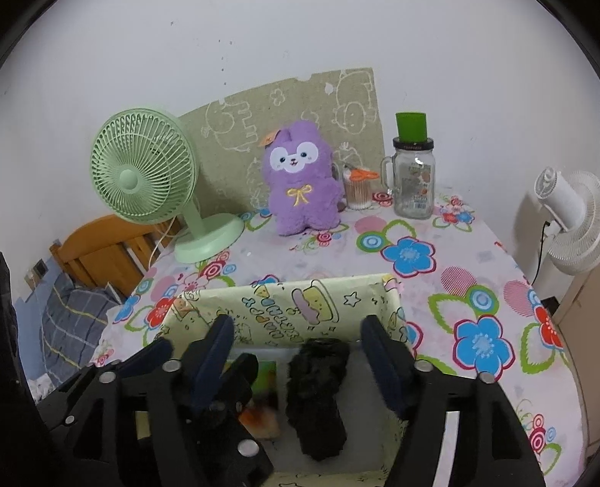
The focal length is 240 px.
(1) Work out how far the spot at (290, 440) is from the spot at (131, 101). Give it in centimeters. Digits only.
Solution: 73.1
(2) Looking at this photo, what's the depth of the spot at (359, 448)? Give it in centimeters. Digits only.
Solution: 13.1
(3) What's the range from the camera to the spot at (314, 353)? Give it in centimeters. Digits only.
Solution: 18.8
